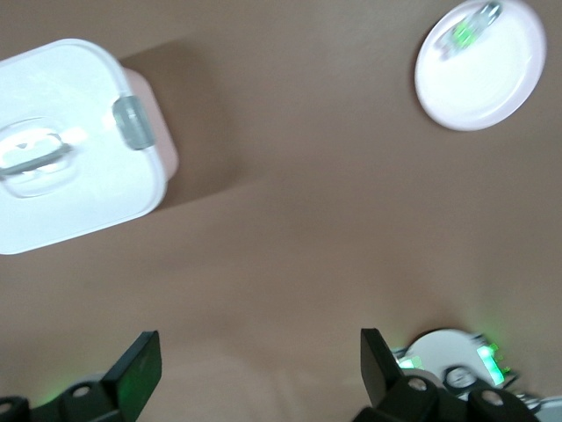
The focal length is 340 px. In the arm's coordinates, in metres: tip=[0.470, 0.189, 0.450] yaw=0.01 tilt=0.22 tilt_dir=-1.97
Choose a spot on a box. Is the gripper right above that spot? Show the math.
Box: pixel (71, 149)
Spot straight below the gripper: (297, 164)
Offset right in the image ≈ -0.295 m
Offset up in the image ≈ 0.048 m
Image right, in the arm's axes = (cos(yaw), sin(yaw)) = (cos(0.01), sin(0.01)) = (1.000, 0.010)
Image up, in the arm's axes = (-sin(yaw), cos(yaw)) = (-0.010, 1.000)
Move = offset right · image right + offset up · image up = -0.295 · (1.000, 0.010) + 0.048 · (-0.010, 1.000) = (-0.295, 0.045) m
Target = tip + move = (0.470, 0.189) + (-0.295, 0.045) = (0.175, 0.234) m
Distance to move = √((-0.295)² + 0.045²) = 0.298 m
Lined up (within 0.02 m)? 0.298 ≥ 0.02, so no
